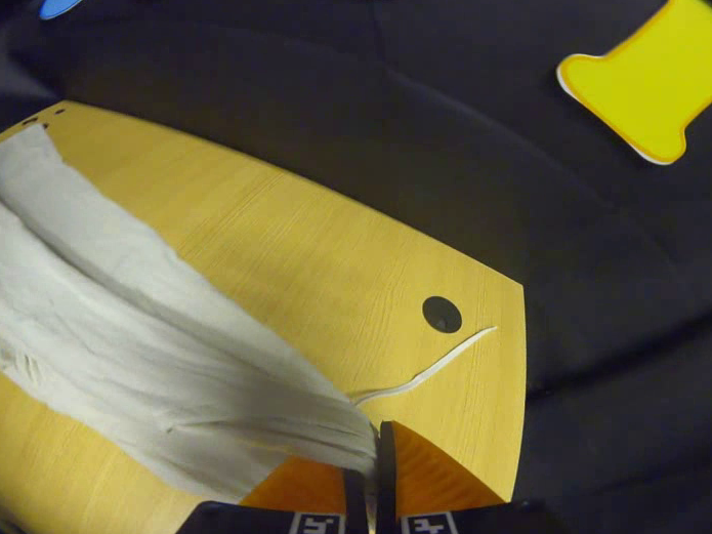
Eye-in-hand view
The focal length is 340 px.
Query: Which one is deeper in the image, the surface at (546, 408) or the surface at (317, 279)?
Result: surface at (546, 408)
Query: Find the distance between the surface at (298, 107) and the camera. I need it in millimeters. A rough figure will do. Number only.
Result: 309
Query: In this picture, how far from the camera is the surface at (332, 68), in millimeters? A rough figure will do. Number only.
Result: 259
Query: The surface at (126, 201) or the surface at (574, 375): which one is nearer the camera?
Result: surface at (126, 201)
Query: Work out how far the surface at (332, 68) is from the surface at (298, 107). I need it in millimeters. A rough figure will do. Number only.
Result: 66
